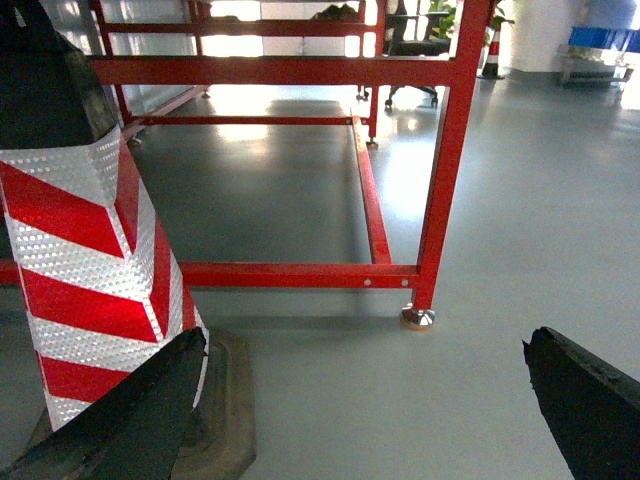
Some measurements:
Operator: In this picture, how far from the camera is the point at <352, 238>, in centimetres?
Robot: It's 125.5 centimetres away.
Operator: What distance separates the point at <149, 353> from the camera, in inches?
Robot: Looks like 21.5 inches.
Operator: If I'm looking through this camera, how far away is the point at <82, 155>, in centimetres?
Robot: 43.5 centimetres.
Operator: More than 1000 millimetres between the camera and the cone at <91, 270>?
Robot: no
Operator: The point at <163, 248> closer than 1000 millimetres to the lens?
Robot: yes
